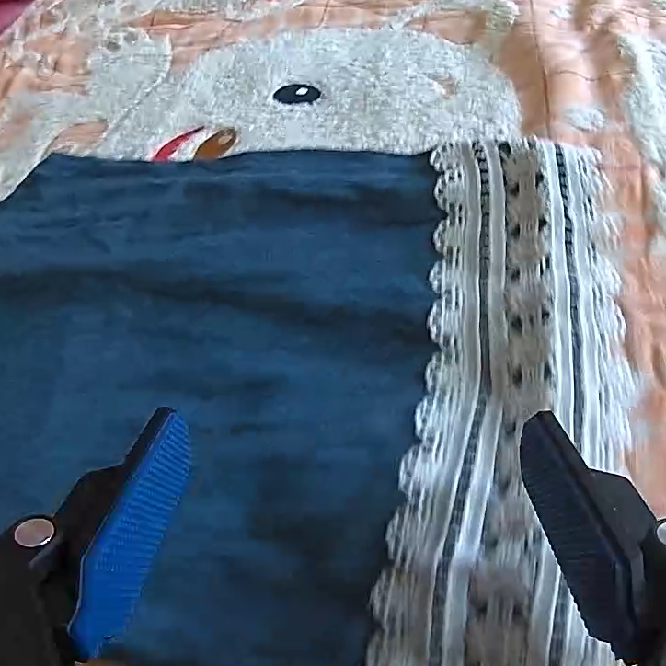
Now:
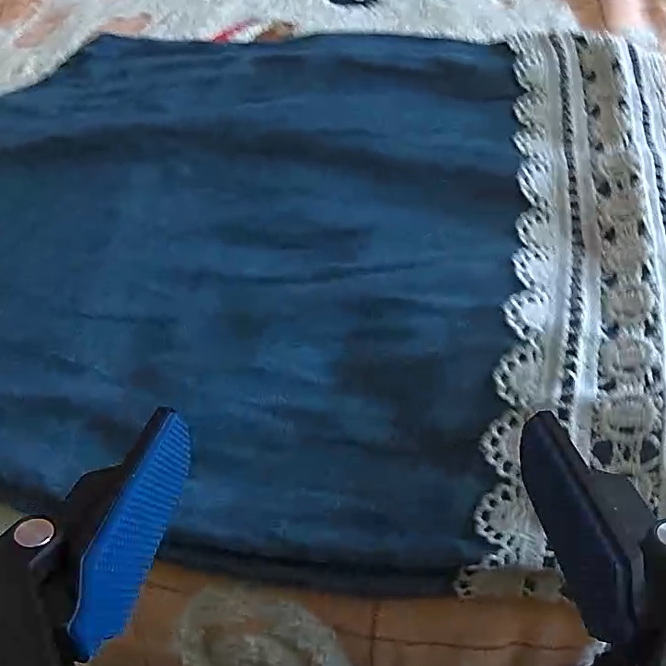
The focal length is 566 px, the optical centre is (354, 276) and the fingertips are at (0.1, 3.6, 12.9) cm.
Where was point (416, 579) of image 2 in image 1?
out of view
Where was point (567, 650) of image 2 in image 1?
out of view
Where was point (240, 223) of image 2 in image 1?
[172, 372]
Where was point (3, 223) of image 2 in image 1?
out of view
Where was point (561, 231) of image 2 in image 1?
[470, 374]
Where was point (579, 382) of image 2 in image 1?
[460, 545]
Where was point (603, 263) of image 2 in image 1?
[506, 411]
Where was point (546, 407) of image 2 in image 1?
[430, 566]
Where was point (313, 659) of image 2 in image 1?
out of view
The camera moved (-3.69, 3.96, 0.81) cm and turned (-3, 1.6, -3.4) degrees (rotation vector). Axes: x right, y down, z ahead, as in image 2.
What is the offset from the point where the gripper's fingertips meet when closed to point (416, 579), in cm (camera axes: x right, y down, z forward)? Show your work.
Same point in image 1: out of view, so can't triangulate
Depth ≈ 13.1 cm
Right of the camera ≈ 1.6 cm
Down from the camera ≈ 7.9 cm
From the fingertips = (right, down, depth) - fingertips = (1.6, 7.9, 13.1) - (0.1, 3.6, 12.9) = (1.5, 4.3, 0.2) cm
Is that point where the fingertips would close? no
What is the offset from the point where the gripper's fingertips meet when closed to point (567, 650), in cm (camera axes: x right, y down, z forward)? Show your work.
Same point in image 1: out of view, so can't triangulate
Depth ≈ 13.0 cm
Right of the camera ≈ 6.2 cm
Down from the camera ≈ 11.0 cm
From the fingertips = (right, down, depth) - fingertips = (6.2, 11.0, 13.0) - (0.1, 3.6, 12.9) = (6.1, 7.4, 0.1) cm
Is that point where the fingertips would close? no
